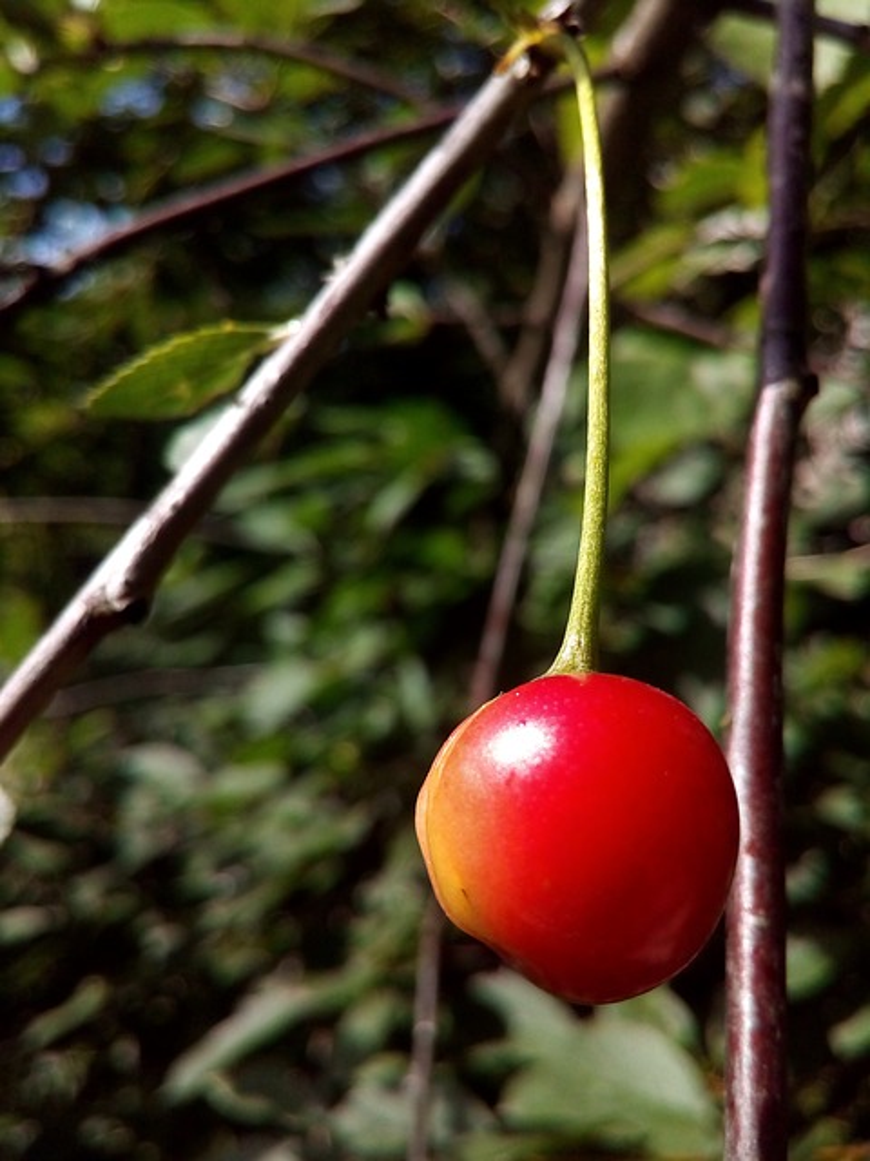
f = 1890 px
> ok so the red cherry and the sunlit leaf located at x=183, y=372, which one is further away from the camera in this shot
Answer in a sentence.
The sunlit leaf is more distant.
> Looking at the red cherry, how wide is it? Measure in millimeters. Answer in a sentence.
That'd be about 17 millimetres.
> What is the length of the green stem at its widest or tallest, whichever is longer? Measure in millimeters. Tell me briefly.
Roughly 34 millimetres.
> quick check: the green stem or the thin branch located at x=533, y=465 closer to cam? Answer in a sentence.
The green stem is closer to the camera.
